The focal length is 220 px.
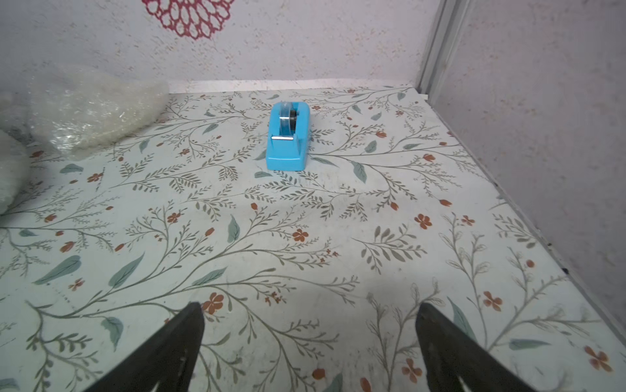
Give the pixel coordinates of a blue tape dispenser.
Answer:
[288,136]

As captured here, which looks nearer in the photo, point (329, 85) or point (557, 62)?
point (557, 62)

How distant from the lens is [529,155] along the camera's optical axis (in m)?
0.28

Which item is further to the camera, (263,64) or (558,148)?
(263,64)

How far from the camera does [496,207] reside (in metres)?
0.24

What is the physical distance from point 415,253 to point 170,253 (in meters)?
0.23

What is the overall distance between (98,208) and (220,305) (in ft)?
0.63

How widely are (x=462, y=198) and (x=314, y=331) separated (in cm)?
20.6

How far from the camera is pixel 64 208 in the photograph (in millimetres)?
247

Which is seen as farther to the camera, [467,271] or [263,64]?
[263,64]

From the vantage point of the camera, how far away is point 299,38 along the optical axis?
1.387ft

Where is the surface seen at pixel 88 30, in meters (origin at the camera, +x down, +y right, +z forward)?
(-0.275, -0.406, 0.399)

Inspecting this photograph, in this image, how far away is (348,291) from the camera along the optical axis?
18.2cm

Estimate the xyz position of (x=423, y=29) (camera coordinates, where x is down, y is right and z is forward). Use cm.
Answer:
(-29.2, 21.7, 42.2)

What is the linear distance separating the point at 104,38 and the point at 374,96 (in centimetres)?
51.6

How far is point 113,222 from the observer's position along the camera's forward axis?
233 mm

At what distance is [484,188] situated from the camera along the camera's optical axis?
25.4 cm

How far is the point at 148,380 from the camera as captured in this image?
65 millimetres
